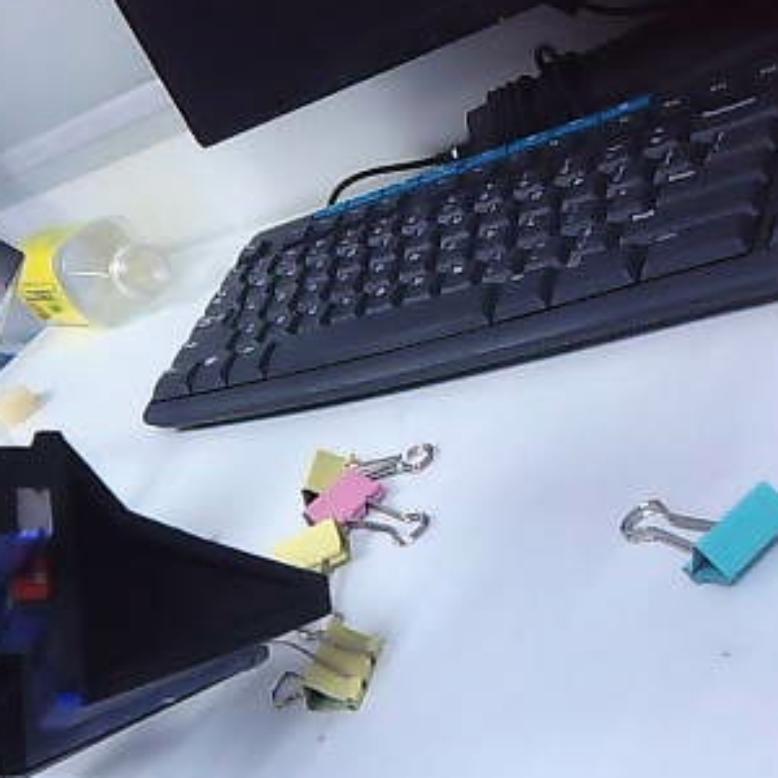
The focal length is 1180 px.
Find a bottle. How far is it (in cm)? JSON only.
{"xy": [89, 273], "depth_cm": 71.8}
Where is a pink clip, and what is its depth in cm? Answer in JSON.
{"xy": [348, 499], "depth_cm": 40.6}
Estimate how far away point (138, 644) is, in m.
0.277
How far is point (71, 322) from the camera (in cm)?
77.1
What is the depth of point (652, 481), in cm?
33.9
